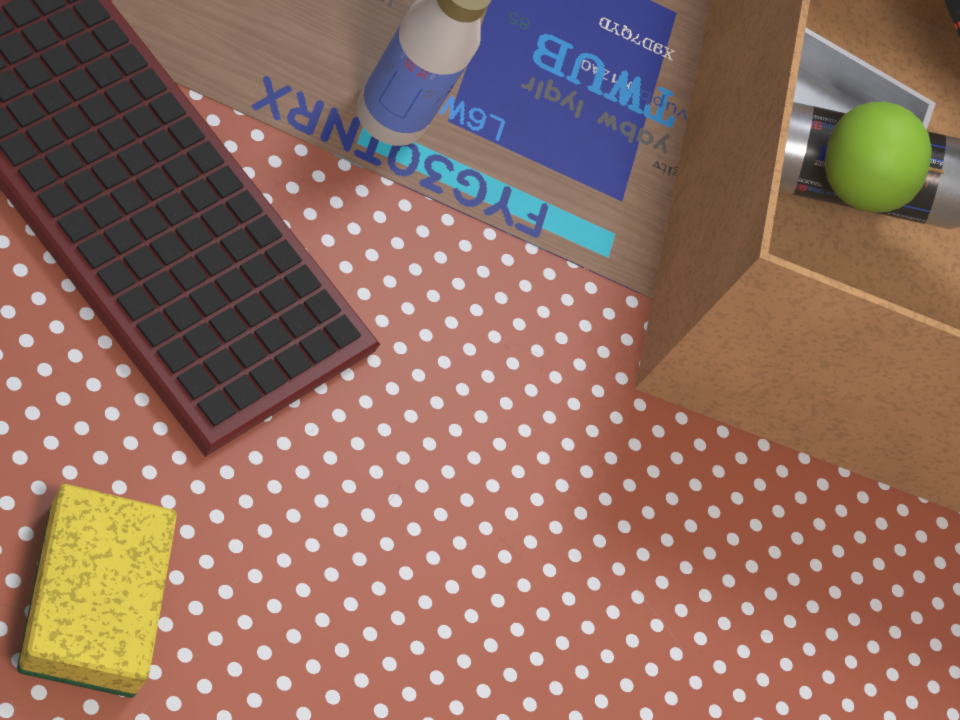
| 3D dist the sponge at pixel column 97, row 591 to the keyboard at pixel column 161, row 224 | 0.8 feet |
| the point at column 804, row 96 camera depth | 5.2 feet |
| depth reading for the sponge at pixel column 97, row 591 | 4.0 feet |
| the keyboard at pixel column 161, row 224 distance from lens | 4.5 feet |
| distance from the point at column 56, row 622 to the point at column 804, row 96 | 2.2 feet |
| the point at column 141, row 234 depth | 4.4 feet |
